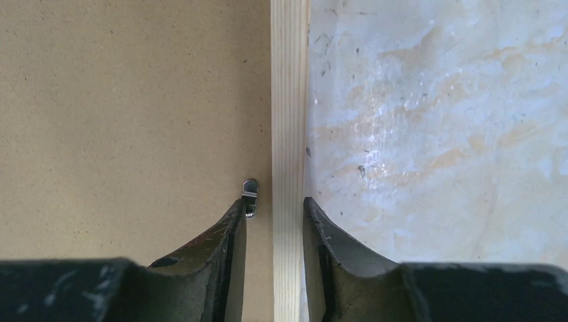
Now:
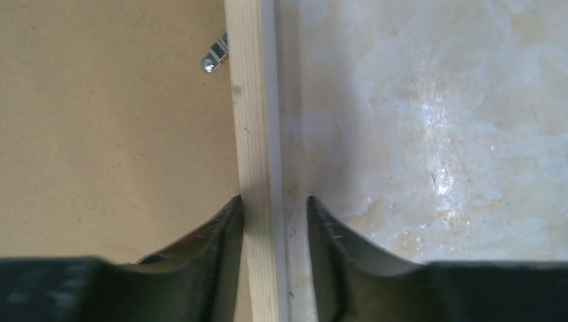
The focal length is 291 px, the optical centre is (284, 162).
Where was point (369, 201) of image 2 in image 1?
[425, 29]
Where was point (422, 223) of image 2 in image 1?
[475, 62]
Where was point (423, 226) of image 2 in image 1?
[475, 66]
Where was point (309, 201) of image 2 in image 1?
on the gripper
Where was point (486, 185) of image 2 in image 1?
[553, 18]
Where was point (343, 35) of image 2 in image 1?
out of view
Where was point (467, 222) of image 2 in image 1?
[520, 63]
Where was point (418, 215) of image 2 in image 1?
[473, 52]
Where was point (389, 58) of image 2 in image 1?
out of view
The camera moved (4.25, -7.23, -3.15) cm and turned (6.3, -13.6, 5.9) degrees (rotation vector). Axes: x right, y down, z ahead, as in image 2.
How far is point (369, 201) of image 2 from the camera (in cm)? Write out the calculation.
Match in image 1: (425, 29)
Lens distortion: small
Without the rotation = (425, 29) rotated by (-6.3, 13.6, -5.9) degrees = (497, 31)
Disparity in y = 31 - 201 = -170 px
Pixels from centre = 31 - 162 = -131 px
Depth = (focal length * move down - pixels from centre * move ahead) / disparity = (291 * (-7.23) - (-131) * (-3.15)) / (-170) = (-2103.93 - 412.65) / (-170) = -2516.58 / (-170) = 14.8 cm
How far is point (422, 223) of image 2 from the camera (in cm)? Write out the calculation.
Match in image 1: (475, 62)
Lens distortion: small
Without the rotation = (475, 62) rotated by (-6.3, 13.6, -5.9) degrees = (570, 54)
Disparity in y = 54 - 223 = -169 px
Pixels from centre = 54 - 162 = -108 px
Depth = (focal length * move down - pixels from centre * move ahead) / disparity = (291 * (-7.23) - (-108) * (-3.15)) / (-169) = (-2103.93 - 340.2) / (-169) = -2444.13 / (-169) = 14.5 cm
